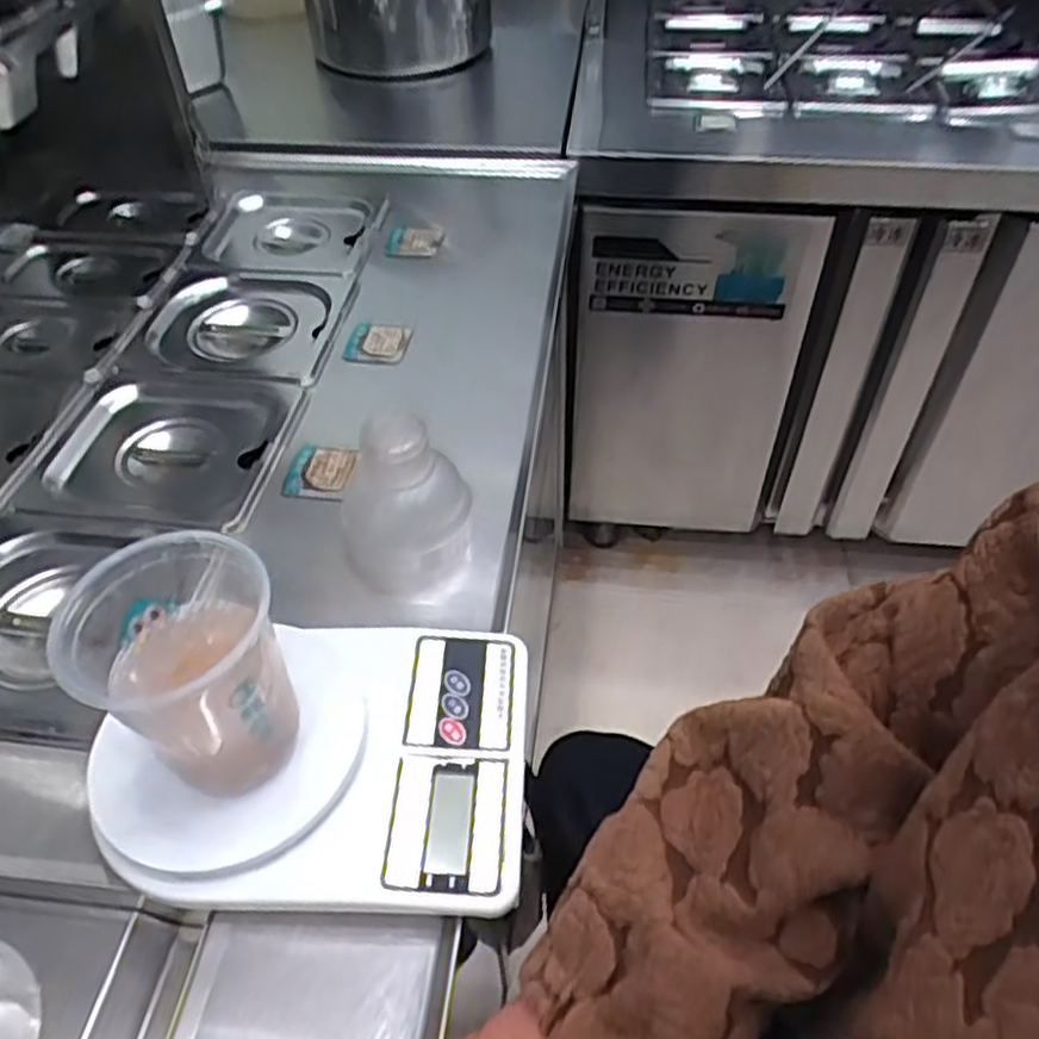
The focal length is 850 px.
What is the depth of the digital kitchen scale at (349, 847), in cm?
43.3
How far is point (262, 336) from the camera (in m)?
0.751
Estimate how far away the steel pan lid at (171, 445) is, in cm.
66.3
